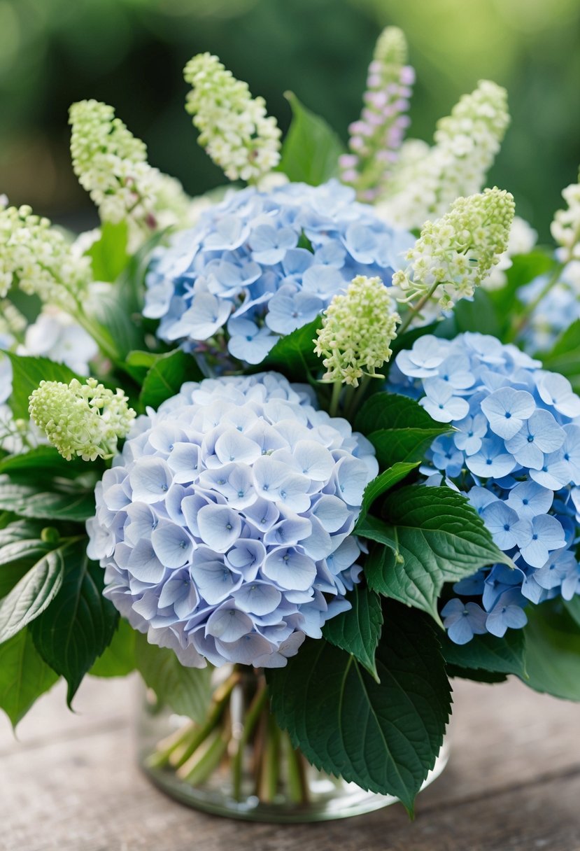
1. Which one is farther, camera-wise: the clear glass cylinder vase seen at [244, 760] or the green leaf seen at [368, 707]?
the clear glass cylinder vase
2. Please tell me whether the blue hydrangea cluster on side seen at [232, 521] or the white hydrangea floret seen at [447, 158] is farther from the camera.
the white hydrangea floret
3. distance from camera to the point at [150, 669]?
70.9 centimetres
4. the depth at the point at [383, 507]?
65.6 centimetres
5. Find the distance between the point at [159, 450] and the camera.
62.3 centimetres
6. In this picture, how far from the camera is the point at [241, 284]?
67.3 centimetres
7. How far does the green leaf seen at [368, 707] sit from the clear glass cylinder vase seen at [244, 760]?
16.0 centimetres
